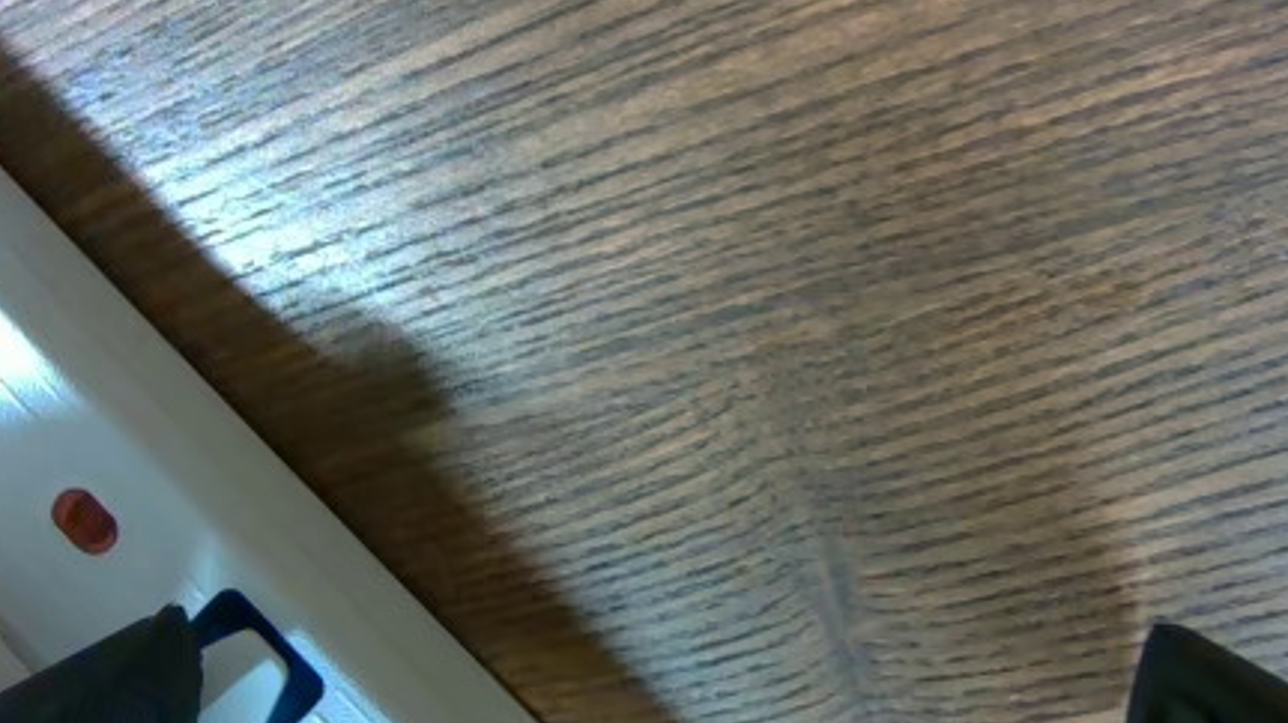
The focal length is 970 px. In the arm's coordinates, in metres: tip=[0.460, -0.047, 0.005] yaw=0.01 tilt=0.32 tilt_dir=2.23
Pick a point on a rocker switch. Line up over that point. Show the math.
Rocker switch: pixel (243, 679)
Where the gripper would land: (693, 595)
Gap right in the image ≈ -0.043 m
Gap up in the image ≈ -0.005 m
Image right, in the arm's axes = (cos(yaw), sin(yaw)) = (cos(0.01), sin(0.01)) = (1.000, 0.010)
Image up, in the arm's axes = (-sin(yaw), cos(yaw)) = (-0.010, 1.000)
Move = gap right × image right + gap up × image up = -0.043 × (1.000, 0.010) + (-0.005) × (-0.010, 1.000) = (-0.043, -0.005) m
Target = tip + move = (0.460, -0.047) + (-0.043, -0.005) = (0.417, -0.052) m
Distance to move = √((-0.043)² + (-0.005)²) = 0.043 m
Already lined up (within 0.02 m)? 0.043 ≥ 0.02, so no
